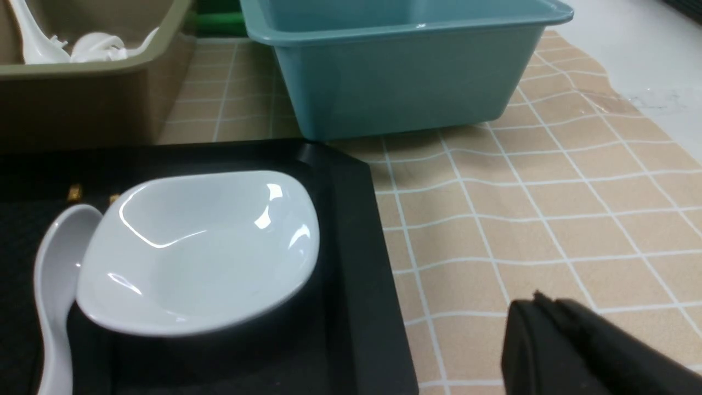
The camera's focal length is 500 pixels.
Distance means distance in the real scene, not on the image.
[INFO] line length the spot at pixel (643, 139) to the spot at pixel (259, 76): 37.3 cm
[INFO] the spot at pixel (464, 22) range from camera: 34.7 cm
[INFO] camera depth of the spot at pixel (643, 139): 43.3 cm
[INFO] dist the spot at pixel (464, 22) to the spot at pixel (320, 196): 15.9 cm
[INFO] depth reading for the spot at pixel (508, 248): 33.0 cm
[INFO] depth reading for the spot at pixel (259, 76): 52.9 cm
